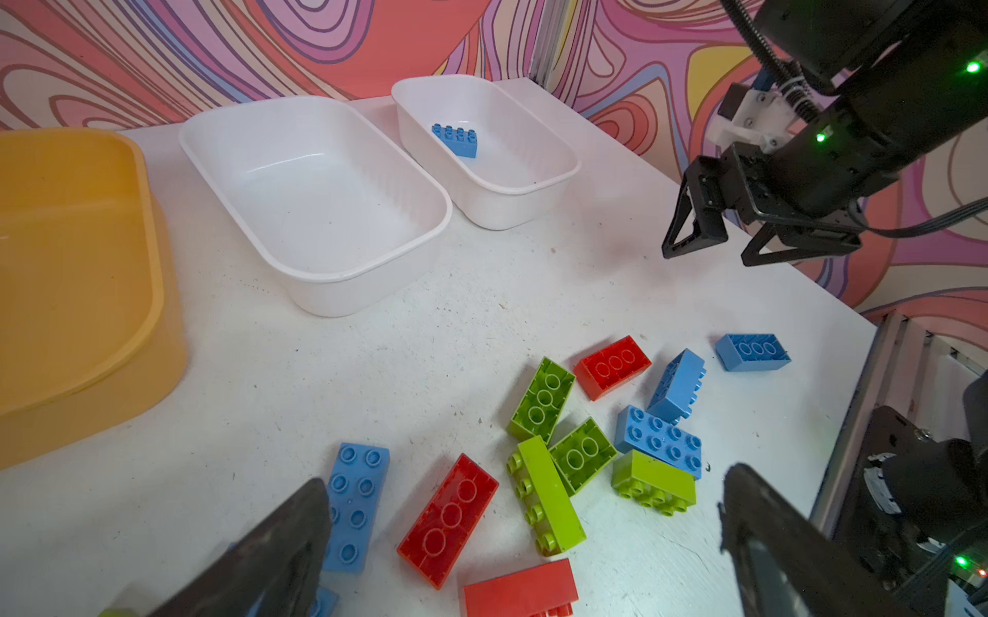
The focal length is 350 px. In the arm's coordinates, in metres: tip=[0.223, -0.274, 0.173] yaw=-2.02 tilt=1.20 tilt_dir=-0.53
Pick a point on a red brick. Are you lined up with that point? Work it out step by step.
Red brick: pixel (449, 521)
Where the gripper would land if lowered vertically: (440, 570)
Error right in the picture ≈ 0.004 m
Error up in the picture ≈ 0.024 m
Picture right, in the arm's axes = (cos(yaw), sin(yaw)) = (cos(-2.02), sin(-2.02)) = (-0.434, -0.901)
Picture up, in the arm's axes = (-sin(yaw), cos(yaw)) = (0.901, -0.434)
Move = error right · picture right + error up · picture up = 0.004 · (-0.434, -0.901) + 0.024 · (0.901, -0.434) = (0.020, -0.014) m
New position = tip + move = (0.223, -0.274) + (0.020, -0.014) = (0.243, -0.288) m
Distance to move = √(0.020² + (-0.014)²) = 0.024 m
Lined up (within 0.02 m)? 0.024 ≥ 0.02, so no
